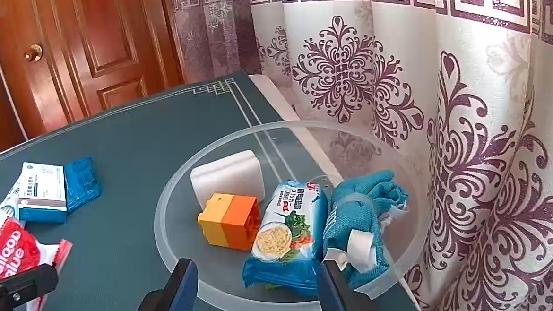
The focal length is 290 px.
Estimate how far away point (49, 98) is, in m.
0.91
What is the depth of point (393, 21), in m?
0.19
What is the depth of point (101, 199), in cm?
31.7
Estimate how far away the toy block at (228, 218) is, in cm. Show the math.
Physical size ≈ 4.3 cm
Opposite edges: (224, 247), (232, 194)
Size in pixels = sqrt((232 - 224)^2 + (247 - 194)^2) = 54 px
Distance = focal length * physical size / size in pixels = 290 * 4.3 / 54 = 23.1 cm
